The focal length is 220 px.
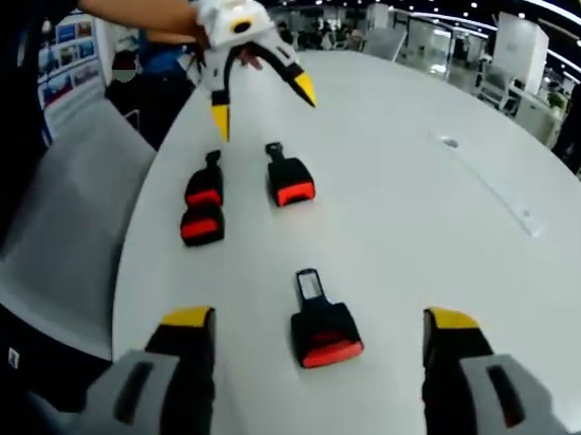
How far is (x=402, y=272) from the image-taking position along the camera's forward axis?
19.9 cm

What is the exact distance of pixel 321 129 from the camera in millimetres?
406

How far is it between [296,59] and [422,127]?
0.33 m

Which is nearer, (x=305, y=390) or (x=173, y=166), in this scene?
(x=305, y=390)

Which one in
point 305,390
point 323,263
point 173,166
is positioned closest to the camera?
point 305,390

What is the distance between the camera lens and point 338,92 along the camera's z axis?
1.864 ft

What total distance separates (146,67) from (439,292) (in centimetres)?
153.3

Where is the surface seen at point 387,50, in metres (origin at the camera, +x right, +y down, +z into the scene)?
(0.643, -1.156, 1.111)

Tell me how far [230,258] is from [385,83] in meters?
0.79

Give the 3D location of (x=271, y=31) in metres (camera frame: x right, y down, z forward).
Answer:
(-0.030, -0.233, 0.208)

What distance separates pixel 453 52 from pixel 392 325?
20.376 feet

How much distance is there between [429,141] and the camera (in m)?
0.36

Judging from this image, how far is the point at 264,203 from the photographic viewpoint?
0.28m

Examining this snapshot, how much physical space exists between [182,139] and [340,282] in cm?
46.1

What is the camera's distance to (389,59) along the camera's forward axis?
109.5 centimetres

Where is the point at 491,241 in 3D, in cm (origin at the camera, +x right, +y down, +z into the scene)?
(25.8, 3.3, 20.1)

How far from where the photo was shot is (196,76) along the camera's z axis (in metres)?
1.03

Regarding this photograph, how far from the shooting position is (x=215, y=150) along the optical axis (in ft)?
1.25

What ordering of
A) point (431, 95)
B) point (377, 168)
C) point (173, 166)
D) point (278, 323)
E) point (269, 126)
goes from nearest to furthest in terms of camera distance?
point (278, 323), point (377, 168), point (173, 166), point (269, 126), point (431, 95)

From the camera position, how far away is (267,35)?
0.21 metres

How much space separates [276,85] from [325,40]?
4873 mm

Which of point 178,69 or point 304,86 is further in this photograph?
point 178,69
